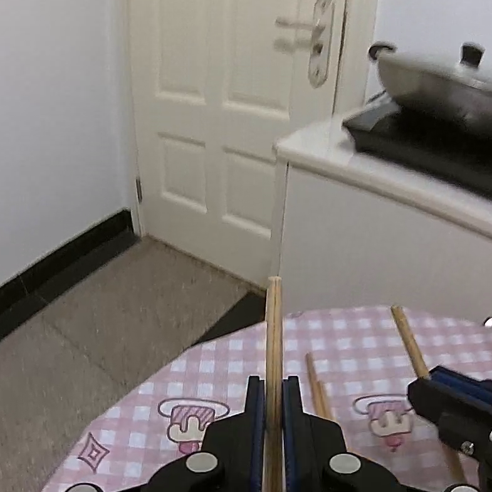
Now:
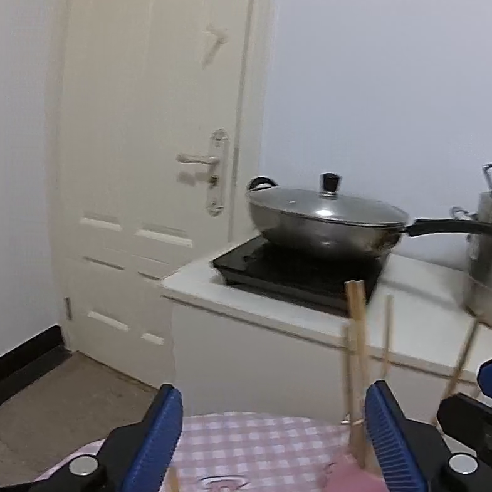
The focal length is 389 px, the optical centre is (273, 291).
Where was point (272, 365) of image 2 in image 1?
[412, 252]
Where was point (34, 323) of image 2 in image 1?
[100, 207]
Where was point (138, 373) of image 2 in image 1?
[215, 258]
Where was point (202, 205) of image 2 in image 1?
[303, 74]
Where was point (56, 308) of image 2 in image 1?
[125, 190]
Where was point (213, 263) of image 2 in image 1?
[343, 125]
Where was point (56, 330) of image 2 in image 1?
[125, 214]
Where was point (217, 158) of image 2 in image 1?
[323, 23]
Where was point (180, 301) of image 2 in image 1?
[302, 166]
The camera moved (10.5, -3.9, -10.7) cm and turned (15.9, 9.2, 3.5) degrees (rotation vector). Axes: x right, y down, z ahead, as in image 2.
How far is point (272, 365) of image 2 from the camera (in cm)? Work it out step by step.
Same point in image 1: (412, 252)
Lens distortion: too large to triangulate
Depth by eye ≈ 61.8 cm
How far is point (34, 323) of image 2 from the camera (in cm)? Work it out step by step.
Same point in image 1: (100, 207)
Lens distortion: too large to triangulate
Depth by eye ≈ 150.5 cm
